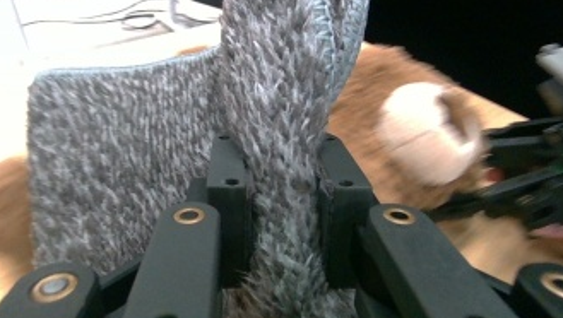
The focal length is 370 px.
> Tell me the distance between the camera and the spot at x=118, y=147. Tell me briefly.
It's roughly 14.4 centimetres from the lens.
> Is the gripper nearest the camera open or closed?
It is closed on the fuzzy cloth.
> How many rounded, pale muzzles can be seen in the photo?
There is one pale muzzle.
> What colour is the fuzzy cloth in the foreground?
The fuzzy cloth is grey.
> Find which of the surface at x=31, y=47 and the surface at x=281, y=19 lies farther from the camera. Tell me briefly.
The surface at x=31, y=47 is deeper.
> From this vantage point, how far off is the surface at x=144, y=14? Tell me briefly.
The depth is 207.6 centimetres.
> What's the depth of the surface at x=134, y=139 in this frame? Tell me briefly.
14.4 centimetres, roughly.
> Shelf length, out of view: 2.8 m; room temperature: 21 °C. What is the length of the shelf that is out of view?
The shelf is 2.8 m long.
